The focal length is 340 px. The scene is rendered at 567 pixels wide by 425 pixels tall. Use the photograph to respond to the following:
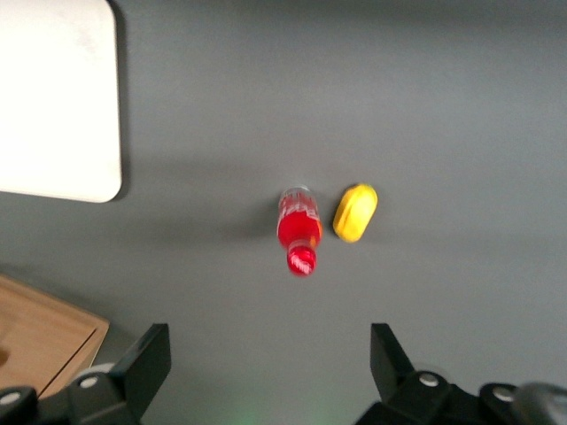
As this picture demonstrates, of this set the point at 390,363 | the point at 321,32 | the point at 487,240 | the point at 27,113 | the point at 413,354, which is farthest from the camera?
the point at 413,354

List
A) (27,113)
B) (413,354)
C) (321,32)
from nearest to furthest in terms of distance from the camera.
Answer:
(321,32)
(27,113)
(413,354)

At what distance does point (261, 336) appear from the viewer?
56.8cm

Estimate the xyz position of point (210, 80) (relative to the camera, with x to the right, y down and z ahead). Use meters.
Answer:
(-0.098, -0.169, 0.431)

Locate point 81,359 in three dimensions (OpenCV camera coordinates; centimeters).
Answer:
(-29.6, 21.1, 48.6)

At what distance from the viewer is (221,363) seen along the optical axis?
23.10 inches

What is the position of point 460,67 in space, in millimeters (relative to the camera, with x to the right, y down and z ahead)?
(218, -183, 427)

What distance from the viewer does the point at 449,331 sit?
56.6 cm

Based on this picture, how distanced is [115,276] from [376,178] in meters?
0.422

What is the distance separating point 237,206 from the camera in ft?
1.608

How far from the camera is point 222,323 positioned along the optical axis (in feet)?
1.833

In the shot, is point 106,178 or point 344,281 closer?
point 106,178

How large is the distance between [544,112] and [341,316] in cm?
40.7

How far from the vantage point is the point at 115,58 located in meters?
0.421

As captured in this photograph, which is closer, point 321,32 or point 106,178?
point 321,32

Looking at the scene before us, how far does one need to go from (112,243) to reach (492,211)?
22.13 inches

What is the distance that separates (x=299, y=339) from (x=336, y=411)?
178 millimetres

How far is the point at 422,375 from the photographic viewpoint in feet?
0.317

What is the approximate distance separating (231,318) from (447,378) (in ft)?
1.304

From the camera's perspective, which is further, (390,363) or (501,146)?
(501,146)

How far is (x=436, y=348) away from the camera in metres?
0.578

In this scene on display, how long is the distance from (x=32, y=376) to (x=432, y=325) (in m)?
0.580

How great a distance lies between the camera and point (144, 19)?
1.335 ft
